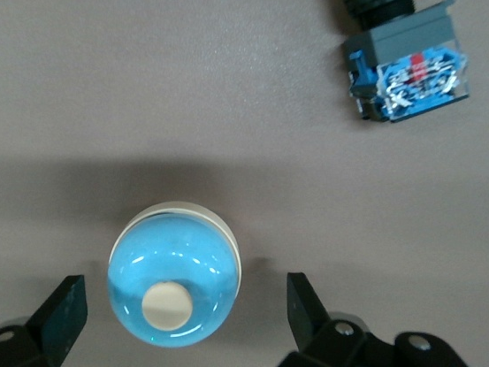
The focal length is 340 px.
Can the hand, opened 4 cm, get around the bell near (173, 283)? Answer in JSON.
Answer: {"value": false}
How far does the bell near (173, 283) lie from the point of view of this shot? In centimetres, please. A rough figure will do. Answer in JSON.
Answer: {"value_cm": 13}
